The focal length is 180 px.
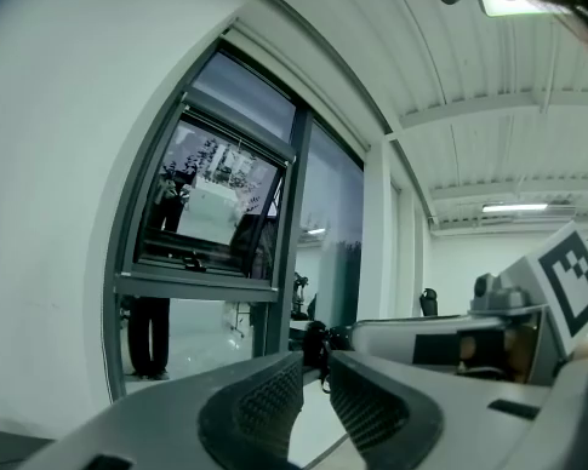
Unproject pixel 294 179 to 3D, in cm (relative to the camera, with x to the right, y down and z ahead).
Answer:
(-0.3, -33.5, 110.4)

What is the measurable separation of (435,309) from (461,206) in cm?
233.3

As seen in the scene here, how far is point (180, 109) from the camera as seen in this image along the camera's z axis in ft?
2.304

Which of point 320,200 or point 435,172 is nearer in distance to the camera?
point 320,200

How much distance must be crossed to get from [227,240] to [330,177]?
120.0 cm

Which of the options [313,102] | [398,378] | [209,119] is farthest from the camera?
[313,102]

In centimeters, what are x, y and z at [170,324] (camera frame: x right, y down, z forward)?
(-61.2, 41.0, 74.9)

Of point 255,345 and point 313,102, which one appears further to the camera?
point 313,102

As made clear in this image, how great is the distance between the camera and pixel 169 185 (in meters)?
0.687

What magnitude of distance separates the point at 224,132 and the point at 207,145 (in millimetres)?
124

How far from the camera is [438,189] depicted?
261.2 cm

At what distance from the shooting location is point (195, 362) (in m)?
0.782

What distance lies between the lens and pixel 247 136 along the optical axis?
93.7 centimetres

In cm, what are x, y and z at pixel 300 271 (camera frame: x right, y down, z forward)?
(4.2, 26.9, 131.4)

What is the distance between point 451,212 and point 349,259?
128.95 inches

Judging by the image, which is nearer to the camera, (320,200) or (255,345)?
(255,345)

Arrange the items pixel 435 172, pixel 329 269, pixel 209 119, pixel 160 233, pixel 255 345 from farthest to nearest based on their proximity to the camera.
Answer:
pixel 435 172, pixel 329 269, pixel 255 345, pixel 209 119, pixel 160 233

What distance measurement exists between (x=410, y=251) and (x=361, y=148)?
4.844 ft

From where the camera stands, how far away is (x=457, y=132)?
5.006 feet

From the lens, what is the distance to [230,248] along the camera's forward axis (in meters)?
0.845

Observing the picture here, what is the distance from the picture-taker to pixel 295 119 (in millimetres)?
1323

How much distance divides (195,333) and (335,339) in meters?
0.931

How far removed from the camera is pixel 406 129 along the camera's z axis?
1.543m
